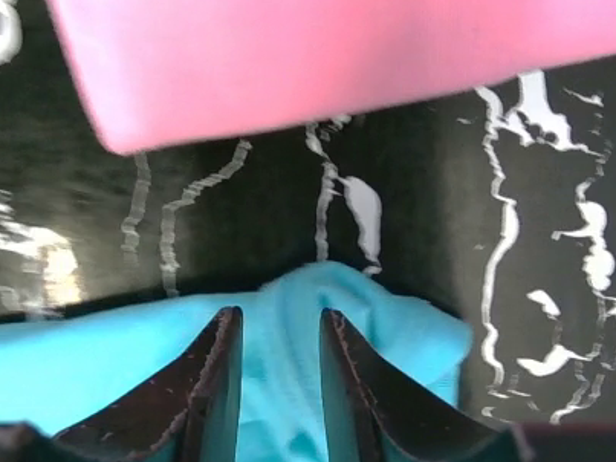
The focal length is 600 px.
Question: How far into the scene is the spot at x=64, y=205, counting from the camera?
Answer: 184 mm

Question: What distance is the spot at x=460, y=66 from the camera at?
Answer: 136 mm

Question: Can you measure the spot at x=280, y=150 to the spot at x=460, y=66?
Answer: 63 mm

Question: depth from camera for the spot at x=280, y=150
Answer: 180 mm

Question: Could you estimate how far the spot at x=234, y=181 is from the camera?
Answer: 182 mm

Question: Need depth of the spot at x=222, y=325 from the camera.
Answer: 129 mm

